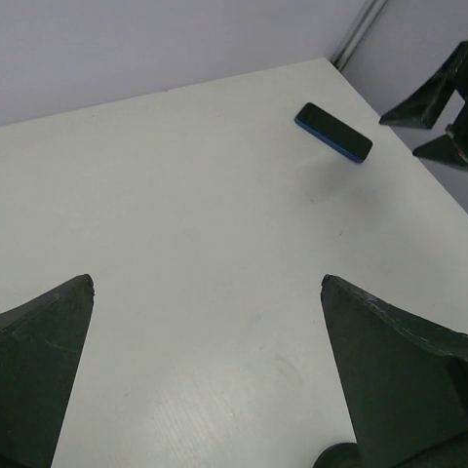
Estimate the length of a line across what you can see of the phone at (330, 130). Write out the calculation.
Physical span ≈ 14.5 cm
Opposite edges: (300, 111), (368, 154)
Apparent span = √((368 − 300)² + (154 − 111)²) = 80 px
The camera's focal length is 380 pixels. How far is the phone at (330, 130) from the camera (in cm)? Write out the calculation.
Distance = focal length × physical span ÷ apparent span = 380 × 14.5 ÷ 80 = 68.9 cm
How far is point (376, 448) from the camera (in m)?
0.10
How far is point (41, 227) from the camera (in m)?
0.47
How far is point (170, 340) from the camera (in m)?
0.45
